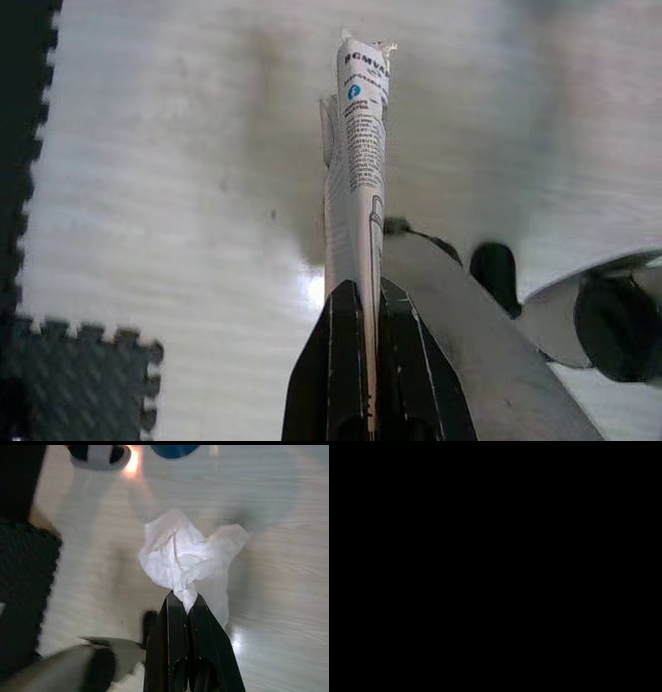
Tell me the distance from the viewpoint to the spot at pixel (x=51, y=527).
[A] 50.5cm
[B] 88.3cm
[B] 88.3cm
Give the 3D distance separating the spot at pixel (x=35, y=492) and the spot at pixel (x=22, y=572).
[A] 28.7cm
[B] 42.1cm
[B] 42.1cm
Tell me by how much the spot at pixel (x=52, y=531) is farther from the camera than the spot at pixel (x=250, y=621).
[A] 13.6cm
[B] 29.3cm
[B] 29.3cm
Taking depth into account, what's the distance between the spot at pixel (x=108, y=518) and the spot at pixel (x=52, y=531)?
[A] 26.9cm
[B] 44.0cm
[A] 26.9cm
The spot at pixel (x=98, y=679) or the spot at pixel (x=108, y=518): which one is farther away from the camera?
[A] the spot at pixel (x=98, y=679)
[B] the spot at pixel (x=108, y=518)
[B] the spot at pixel (x=108, y=518)
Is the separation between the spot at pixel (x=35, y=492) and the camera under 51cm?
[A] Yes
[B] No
[B] No
